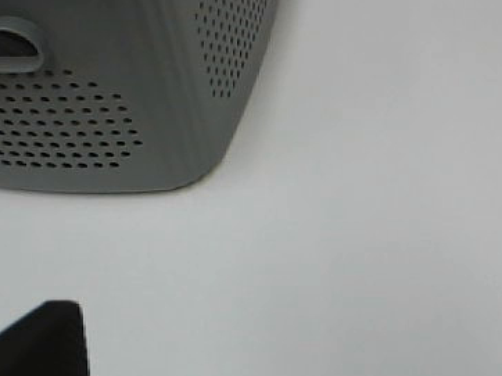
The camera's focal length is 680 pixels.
Measured from the fingertips, the grey basket at (156, 74) is 29 cm away.
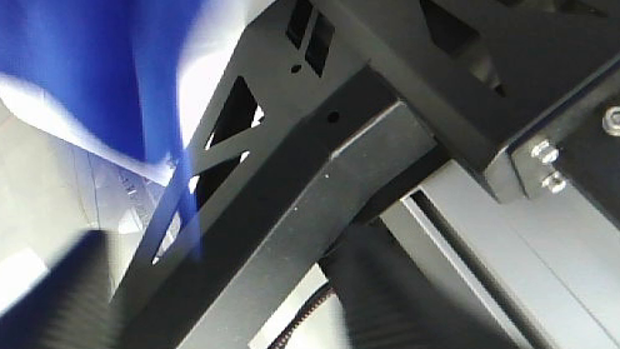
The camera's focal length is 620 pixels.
Measured from the fingertips, the black metal under-frame at (428, 89) is 17 cm away.
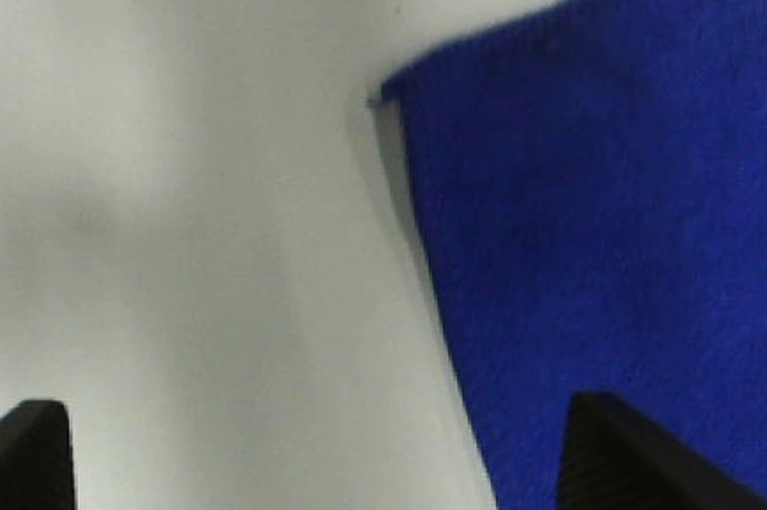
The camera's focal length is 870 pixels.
Measured from the fingertips, the towel at (674, 236) is 11 cm away.
